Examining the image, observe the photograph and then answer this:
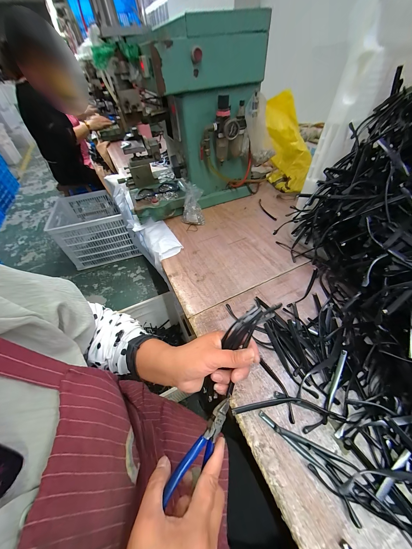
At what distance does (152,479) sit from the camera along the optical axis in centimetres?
19.8

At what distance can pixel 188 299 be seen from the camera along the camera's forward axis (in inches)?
17.53

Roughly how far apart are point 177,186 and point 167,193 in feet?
0.141

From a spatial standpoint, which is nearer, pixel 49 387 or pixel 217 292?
pixel 49 387

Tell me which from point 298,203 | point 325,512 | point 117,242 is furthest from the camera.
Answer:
point 117,242

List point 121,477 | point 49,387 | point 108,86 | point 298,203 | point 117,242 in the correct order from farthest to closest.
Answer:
point 117,242
point 108,86
point 298,203
point 121,477
point 49,387

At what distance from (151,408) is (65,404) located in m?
0.235

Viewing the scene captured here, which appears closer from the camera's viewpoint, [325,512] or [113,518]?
[113,518]

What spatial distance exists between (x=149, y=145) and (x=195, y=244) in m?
0.419

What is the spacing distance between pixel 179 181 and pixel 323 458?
775 millimetres

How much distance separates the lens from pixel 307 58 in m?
0.868

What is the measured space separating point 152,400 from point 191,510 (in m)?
0.242

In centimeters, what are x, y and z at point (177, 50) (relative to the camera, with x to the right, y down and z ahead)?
(-6.2, -48.6, 42.2)

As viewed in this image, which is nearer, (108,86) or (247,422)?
(247,422)

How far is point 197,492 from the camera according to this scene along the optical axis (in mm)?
188

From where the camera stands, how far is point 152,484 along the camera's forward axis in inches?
7.63

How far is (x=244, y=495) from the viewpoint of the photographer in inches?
12.49

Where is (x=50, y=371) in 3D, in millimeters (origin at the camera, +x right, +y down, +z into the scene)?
(-152, 95, 191)

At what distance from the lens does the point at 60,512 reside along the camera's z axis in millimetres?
151

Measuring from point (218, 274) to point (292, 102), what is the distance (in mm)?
707

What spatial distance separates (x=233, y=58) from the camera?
548 mm

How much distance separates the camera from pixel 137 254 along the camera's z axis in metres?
1.642

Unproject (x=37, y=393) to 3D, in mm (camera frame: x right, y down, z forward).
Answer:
(-152, 108, 176)
